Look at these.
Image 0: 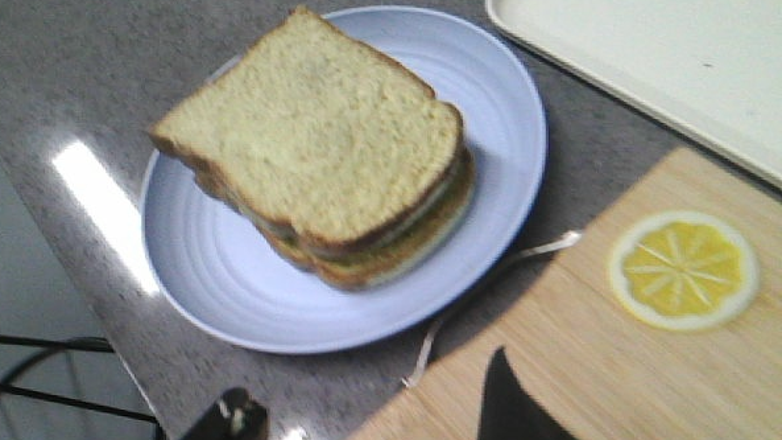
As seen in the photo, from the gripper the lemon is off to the right.
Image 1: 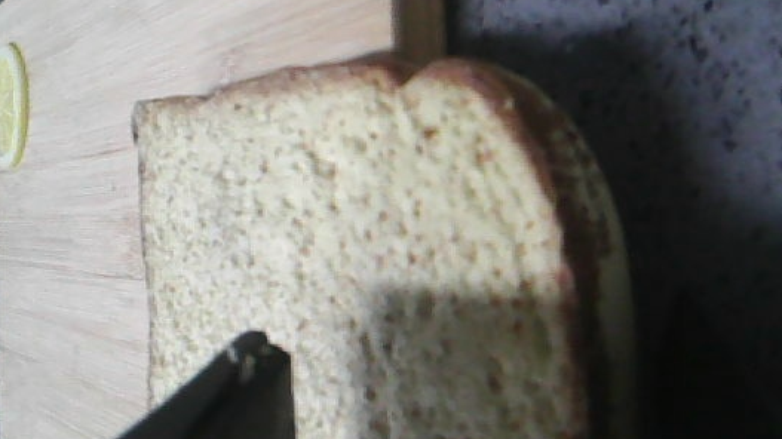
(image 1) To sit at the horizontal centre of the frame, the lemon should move right.
